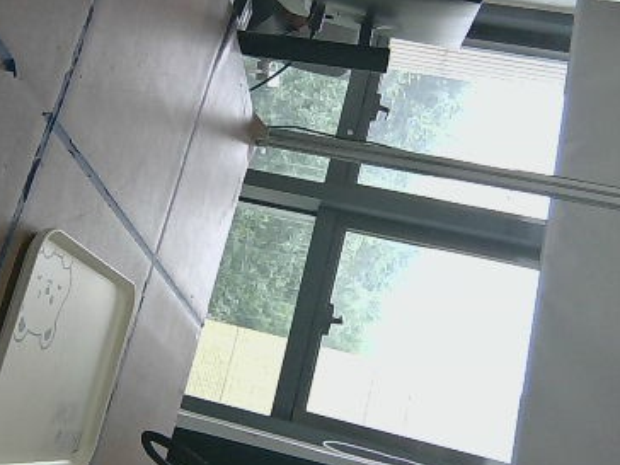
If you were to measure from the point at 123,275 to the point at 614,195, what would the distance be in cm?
90.7

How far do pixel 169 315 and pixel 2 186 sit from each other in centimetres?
60.4

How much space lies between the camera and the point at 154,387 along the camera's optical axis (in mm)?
1171

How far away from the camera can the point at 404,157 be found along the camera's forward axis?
1.490m

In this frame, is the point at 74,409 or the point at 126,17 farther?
the point at 74,409

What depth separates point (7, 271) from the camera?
63.0 centimetres

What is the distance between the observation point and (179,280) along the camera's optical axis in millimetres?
1193

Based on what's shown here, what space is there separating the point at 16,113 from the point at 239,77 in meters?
0.753

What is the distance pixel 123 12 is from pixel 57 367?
0.362 metres

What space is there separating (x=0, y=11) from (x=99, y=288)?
1.244ft

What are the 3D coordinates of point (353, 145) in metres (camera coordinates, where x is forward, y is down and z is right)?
(1.488, -0.161, 0.079)

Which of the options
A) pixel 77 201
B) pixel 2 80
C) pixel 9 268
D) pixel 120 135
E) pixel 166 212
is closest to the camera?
pixel 2 80

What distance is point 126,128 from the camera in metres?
0.839

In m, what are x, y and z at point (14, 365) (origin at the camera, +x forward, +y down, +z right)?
(0.676, 0.118, -0.260)

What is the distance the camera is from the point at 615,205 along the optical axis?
1.441 meters

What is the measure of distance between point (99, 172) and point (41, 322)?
165mm

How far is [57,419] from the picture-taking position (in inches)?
31.77

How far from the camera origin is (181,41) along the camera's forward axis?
0.969 metres

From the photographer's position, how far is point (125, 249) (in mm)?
919

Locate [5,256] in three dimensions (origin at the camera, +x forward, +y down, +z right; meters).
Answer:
(0.625, 0.020, -0.248)

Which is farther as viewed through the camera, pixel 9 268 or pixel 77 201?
pixel 77 201

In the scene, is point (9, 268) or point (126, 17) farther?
point (126, 17)

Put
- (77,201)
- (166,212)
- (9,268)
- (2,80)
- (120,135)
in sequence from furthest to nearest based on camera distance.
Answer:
1. (166,212)
2. (120,135)
3. (77,201)
4. (9,268)
5. (2,80)
